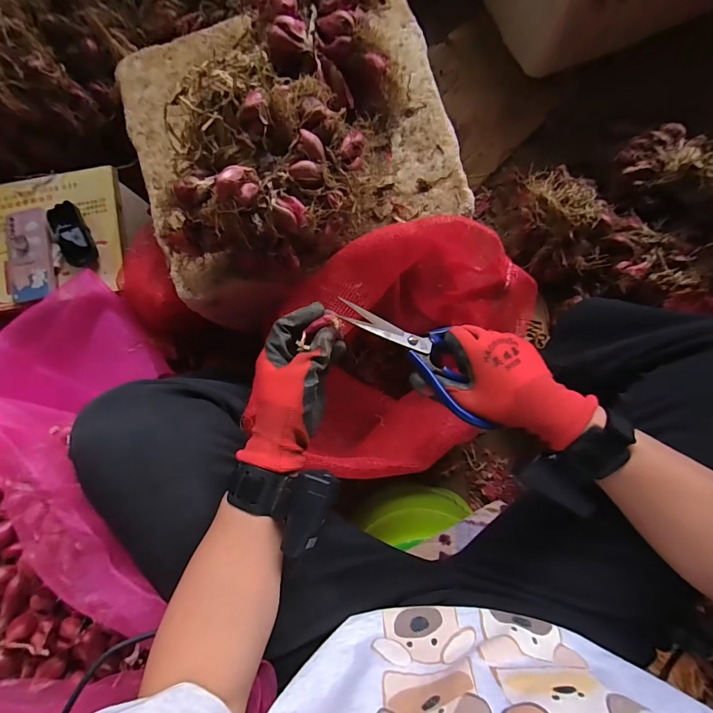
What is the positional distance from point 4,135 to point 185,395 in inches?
28.89

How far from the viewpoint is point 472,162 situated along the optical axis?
2.804 feet

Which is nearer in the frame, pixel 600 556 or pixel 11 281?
pixel 600 556

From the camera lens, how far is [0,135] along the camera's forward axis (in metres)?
0.71

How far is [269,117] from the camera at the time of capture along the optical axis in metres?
0.42

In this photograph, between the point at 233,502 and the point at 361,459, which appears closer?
the point at 233,502

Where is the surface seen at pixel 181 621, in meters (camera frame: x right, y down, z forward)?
(-0.134, 0.203, 0.282)

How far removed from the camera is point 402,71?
21.36 inches

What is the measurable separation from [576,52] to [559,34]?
0.13 meters

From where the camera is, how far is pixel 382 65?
49.1 centimetres

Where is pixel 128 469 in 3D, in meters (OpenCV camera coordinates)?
(-0.198, 0.099, 0.325)

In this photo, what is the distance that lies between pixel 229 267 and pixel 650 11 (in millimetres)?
1069

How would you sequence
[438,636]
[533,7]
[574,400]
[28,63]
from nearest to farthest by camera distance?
[438,636] → [574,400] → [28,63] → [533,7]

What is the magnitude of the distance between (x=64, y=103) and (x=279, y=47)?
0.55 m

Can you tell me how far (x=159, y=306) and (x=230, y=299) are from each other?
13.2 cm

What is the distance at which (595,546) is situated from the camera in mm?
356

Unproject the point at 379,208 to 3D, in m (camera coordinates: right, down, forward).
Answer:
(0.032, -0.208, 0.527)

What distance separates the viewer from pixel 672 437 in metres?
0.35

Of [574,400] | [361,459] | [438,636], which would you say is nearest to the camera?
[438,636]

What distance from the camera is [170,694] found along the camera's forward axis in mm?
248

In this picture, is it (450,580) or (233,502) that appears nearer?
(233,502)

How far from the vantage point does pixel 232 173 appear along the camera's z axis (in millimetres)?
406

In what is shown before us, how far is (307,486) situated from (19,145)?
89.3 centimetres
